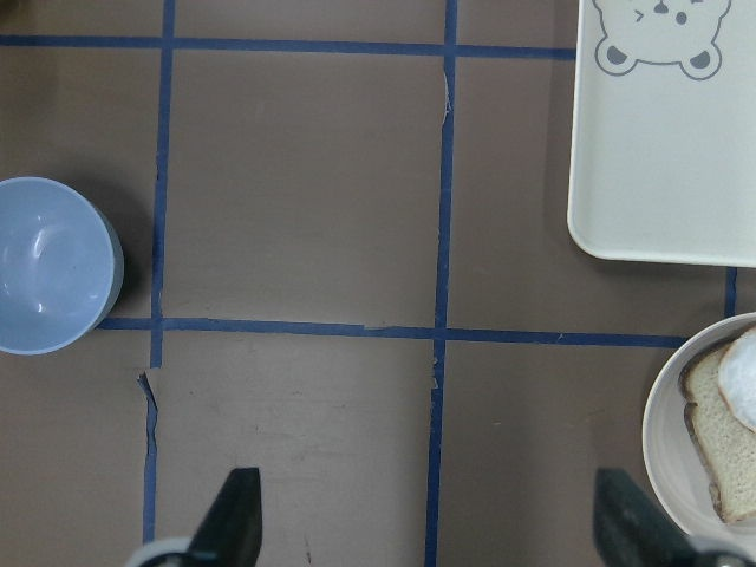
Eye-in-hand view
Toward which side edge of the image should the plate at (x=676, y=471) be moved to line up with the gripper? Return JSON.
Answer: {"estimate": "left"}
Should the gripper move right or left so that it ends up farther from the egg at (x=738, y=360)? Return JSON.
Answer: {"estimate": "left"}
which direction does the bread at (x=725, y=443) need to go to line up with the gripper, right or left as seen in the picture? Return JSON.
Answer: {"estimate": "left"}
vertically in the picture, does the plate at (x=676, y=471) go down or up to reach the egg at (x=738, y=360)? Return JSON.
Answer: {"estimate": "up"}
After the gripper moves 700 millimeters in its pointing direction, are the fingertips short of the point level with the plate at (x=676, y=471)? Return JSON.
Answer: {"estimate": false}
